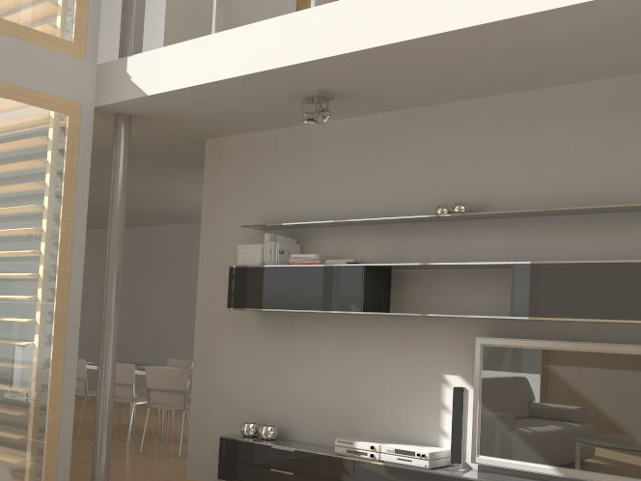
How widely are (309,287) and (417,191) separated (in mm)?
934

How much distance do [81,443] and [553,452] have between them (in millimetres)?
5276

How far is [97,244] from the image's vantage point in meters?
13.9

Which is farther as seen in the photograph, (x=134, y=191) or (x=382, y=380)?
(x=134, y=191)

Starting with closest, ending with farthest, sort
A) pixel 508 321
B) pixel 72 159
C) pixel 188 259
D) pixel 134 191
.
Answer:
pixel 508 321 → pixel 72 159 → pixel 134 191 → pixel 188 259

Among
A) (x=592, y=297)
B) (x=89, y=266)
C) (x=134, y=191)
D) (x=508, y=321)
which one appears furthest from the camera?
(x=89, y=266)

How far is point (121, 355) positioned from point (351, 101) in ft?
28.9

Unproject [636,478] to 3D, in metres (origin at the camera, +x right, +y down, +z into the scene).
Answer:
(1.62, 1.22, 4.35)

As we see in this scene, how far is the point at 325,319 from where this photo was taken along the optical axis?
5866mm

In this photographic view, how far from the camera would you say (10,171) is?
5456 millimetres

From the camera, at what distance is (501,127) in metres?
5.18

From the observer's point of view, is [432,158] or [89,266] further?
[89,266]

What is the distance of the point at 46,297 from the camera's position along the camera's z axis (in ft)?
18.5

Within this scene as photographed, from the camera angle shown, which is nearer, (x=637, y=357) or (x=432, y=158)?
(x=637, y=357)

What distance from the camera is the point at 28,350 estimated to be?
5508 millimetres

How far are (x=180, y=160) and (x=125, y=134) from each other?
168 centimetres

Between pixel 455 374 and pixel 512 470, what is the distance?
25.9 inches

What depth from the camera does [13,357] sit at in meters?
5.42

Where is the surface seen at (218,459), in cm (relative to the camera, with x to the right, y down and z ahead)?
(-72, 154, 595)

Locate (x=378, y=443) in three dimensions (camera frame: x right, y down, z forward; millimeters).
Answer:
(358, 1247, 5208)

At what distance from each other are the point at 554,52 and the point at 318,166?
2.09m

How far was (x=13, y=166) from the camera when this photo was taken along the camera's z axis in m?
5.48

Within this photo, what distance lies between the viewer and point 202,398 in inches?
258
